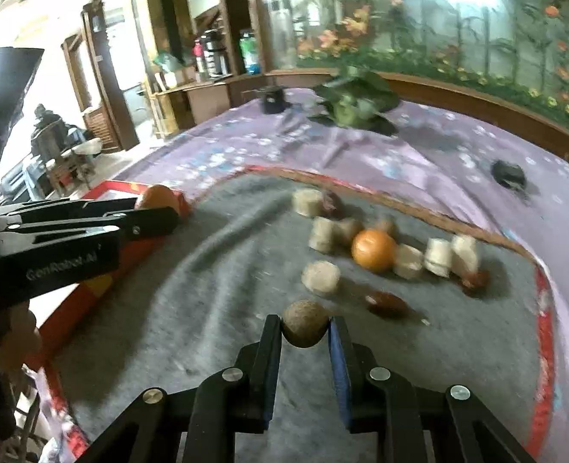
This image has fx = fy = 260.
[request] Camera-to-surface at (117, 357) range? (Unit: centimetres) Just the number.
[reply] 17.2
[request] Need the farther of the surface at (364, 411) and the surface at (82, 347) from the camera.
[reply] surface at (82, 347)
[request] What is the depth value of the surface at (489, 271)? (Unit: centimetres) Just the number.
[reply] 18.1
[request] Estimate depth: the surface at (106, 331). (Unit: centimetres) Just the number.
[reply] 19.1
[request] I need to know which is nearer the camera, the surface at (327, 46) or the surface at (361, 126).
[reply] surface at (361, 126)
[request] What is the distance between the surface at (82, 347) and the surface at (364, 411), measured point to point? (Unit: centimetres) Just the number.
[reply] 25.4
